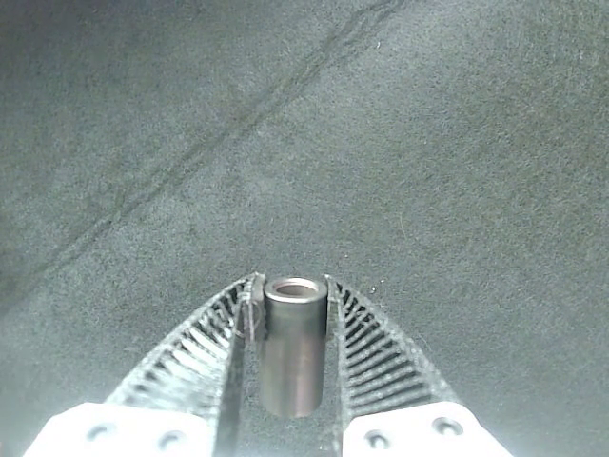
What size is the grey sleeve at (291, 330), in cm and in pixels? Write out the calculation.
True size ≈ 4.0 cm
Opposite edges: (287, 417), (294, 278)
Apparent size = √((294 - 287)² + (417 - 278)²) = 139 px
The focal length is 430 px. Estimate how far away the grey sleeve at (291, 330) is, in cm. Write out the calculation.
Distance from the camera = focal length × true size / apparent size = 430 × 4.0 / 139 = 12.4 cm
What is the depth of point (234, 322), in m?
0.109
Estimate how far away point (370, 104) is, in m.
0.211
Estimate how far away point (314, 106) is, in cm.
21.7
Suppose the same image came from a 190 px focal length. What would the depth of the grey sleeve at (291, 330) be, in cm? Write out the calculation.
Distance from the camera = focal length × true size / apparent size = 190 × 4.0 / 139 = 5.5 cm
